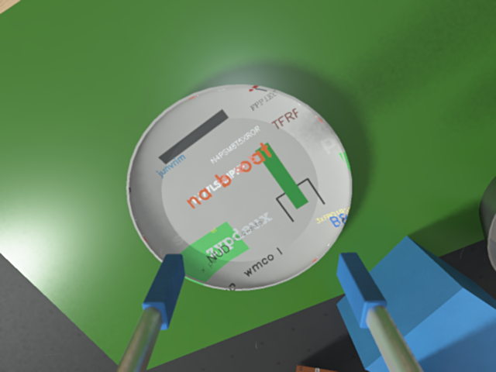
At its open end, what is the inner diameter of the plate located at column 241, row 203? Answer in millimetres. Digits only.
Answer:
140
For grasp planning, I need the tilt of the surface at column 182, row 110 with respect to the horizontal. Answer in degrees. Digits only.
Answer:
32
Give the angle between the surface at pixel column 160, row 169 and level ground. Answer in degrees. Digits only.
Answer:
18
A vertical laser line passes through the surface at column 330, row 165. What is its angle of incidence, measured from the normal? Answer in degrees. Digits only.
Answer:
23
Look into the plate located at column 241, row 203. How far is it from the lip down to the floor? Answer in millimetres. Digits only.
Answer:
9
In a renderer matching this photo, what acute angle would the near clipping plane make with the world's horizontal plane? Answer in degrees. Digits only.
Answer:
22
